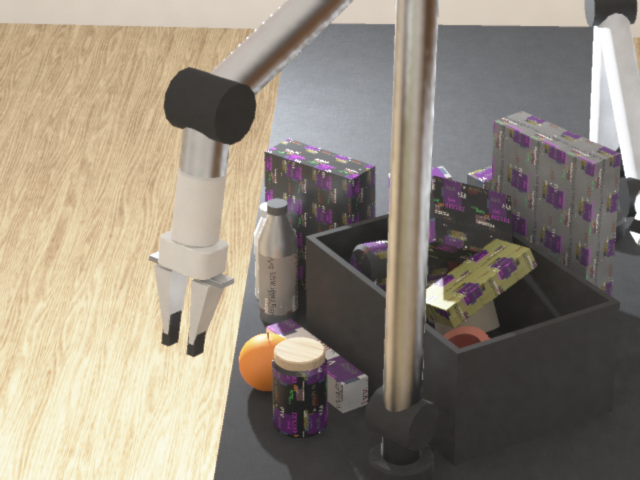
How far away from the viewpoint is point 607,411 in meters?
2.769

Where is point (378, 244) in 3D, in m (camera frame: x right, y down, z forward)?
(0.082, 0.006, 2.844)

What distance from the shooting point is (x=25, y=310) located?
4.886 metres

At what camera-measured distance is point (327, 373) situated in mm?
2704

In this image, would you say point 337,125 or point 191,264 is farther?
point 337,125

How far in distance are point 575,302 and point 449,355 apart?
26.0 centimetres

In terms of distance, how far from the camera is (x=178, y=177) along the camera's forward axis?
83.00 inches

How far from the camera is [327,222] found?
9.847ft

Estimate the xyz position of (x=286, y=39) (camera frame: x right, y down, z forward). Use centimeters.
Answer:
(-3.5, -21.0, 212.7)

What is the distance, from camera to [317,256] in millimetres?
2852

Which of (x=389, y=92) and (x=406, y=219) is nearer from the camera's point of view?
(x=406, y=219)

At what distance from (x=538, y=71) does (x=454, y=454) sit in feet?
4.440

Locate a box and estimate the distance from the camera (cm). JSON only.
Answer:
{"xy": [465, 219], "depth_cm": 280.9}

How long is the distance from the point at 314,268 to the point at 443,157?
0.693 m

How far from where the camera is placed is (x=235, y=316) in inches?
191.15

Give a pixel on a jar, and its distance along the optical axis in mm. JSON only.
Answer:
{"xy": [300, 387], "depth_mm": 2674}

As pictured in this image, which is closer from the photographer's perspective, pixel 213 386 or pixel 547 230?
pixel 547 230

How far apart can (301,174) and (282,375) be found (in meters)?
0.425

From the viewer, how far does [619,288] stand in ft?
10.111
